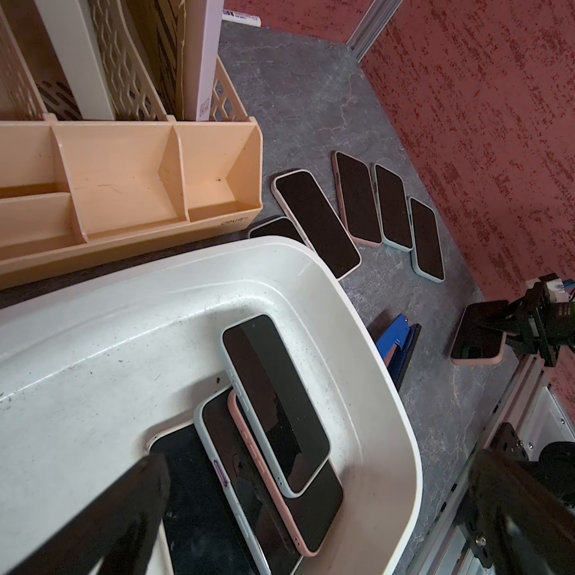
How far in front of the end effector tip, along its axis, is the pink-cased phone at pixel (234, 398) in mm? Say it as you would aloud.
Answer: one hundred forty-three millimetres
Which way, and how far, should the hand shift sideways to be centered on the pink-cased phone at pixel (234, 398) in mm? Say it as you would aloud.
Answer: seventy-five millimetres to the left
